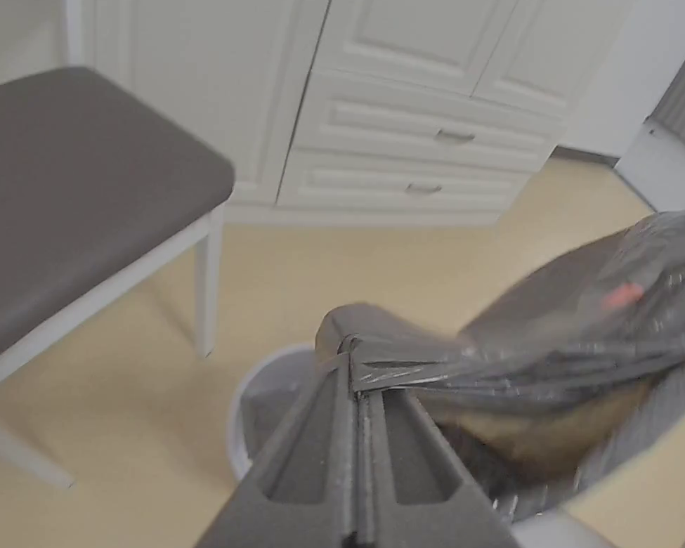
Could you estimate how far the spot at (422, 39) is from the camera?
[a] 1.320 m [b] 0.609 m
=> b
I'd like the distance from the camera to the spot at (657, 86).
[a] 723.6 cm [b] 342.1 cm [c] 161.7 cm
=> c
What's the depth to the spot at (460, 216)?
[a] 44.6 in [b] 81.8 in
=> a
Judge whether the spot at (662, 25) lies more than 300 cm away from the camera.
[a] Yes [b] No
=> b
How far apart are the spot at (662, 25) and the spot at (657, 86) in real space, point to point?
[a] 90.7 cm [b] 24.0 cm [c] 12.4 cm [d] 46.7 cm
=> d
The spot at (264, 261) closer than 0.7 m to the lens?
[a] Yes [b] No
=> b
